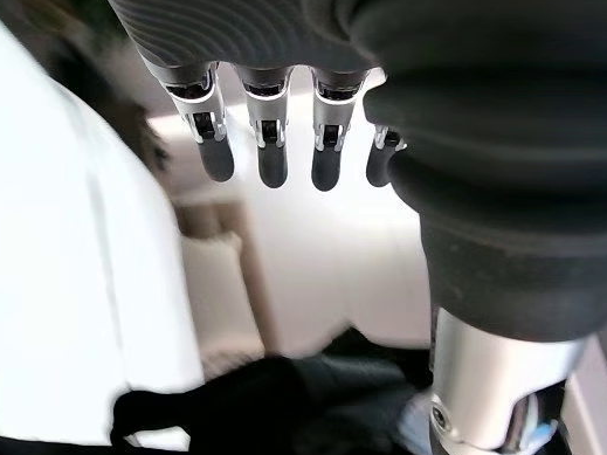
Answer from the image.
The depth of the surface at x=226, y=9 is 7.4 cm.
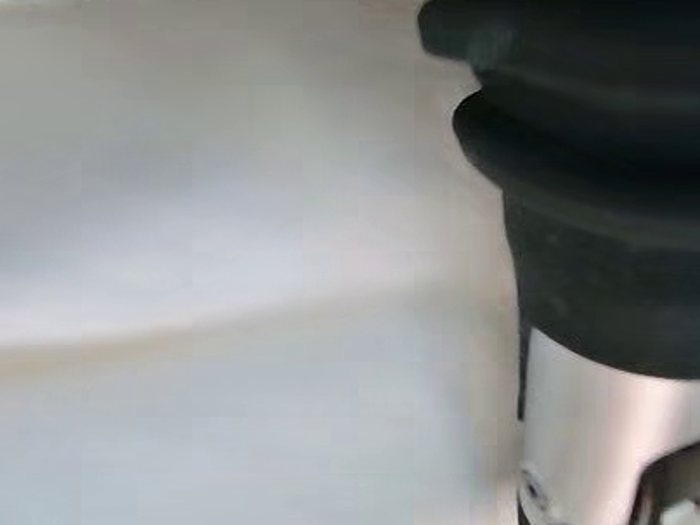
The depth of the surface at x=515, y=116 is 7.4 cm.
